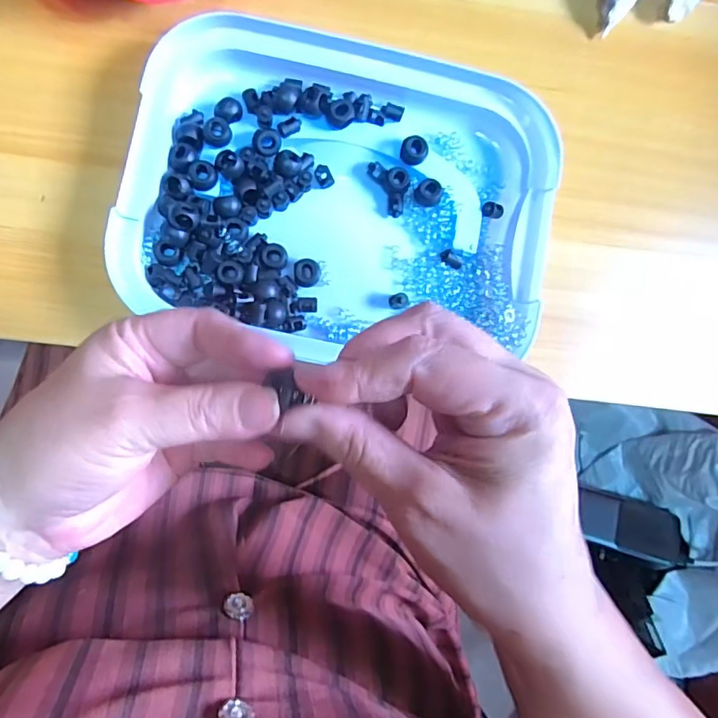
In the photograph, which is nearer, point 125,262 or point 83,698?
point 83,698

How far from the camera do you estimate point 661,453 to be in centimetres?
59.9

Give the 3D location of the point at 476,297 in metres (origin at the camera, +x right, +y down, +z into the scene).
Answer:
(0.073, -0.041, 0.340)

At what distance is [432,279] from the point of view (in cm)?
34.1

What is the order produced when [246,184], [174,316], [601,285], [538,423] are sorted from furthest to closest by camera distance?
[601,285] → [246,184] → [174,316] → [538,423]

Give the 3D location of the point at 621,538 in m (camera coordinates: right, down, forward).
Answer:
(0.273, 0.187, 0.589)

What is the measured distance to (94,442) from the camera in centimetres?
17.1

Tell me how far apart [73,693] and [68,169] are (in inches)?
11.38

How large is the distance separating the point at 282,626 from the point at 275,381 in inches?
5.92

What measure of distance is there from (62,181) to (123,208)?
6.2 cm

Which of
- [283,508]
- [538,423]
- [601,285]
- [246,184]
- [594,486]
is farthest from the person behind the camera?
[594,486]

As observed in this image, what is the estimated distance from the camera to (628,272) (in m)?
0.49

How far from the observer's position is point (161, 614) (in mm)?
254

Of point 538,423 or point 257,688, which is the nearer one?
point 538,423

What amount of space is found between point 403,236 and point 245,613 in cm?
24.3

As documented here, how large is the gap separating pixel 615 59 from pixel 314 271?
298 mm

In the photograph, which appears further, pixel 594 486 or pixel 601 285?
pixel 594 486

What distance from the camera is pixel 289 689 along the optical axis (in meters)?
0.22

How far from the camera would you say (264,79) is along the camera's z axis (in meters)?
0.33

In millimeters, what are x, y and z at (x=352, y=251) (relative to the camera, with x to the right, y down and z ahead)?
(-6, -72, 338)

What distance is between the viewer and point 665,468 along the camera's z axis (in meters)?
0.58

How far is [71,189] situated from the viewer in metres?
0.31

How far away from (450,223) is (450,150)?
5.5cm
